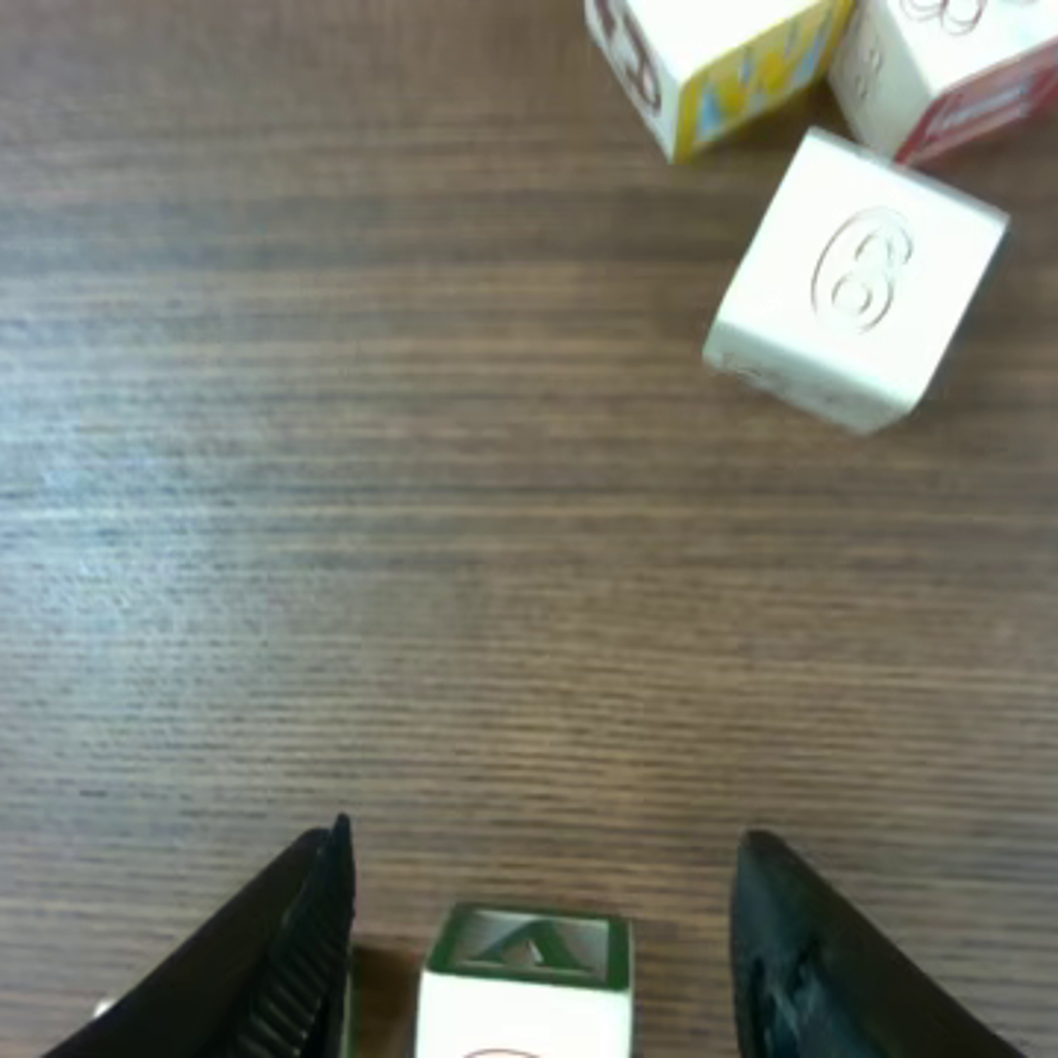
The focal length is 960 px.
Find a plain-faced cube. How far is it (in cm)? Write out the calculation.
Pixel: (874, 245)
Edge pixels: (754, 238), (951, 336)
Apparent size = √((951 − 754)² + (336 − 238)²) = 220 px
Actual size ≈ 3.0 cm
Distance from the camera = focal length × actual size ÷ apparent size = 960 × 3.0 ÷ 220 = 13.1 cm
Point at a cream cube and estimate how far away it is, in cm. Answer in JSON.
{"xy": [950, 69], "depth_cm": 13.2}
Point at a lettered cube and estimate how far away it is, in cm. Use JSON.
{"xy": [709, 57], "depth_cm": 13.7}
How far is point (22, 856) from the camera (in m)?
0.169
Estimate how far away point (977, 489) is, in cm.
15.8
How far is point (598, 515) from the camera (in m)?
0.164
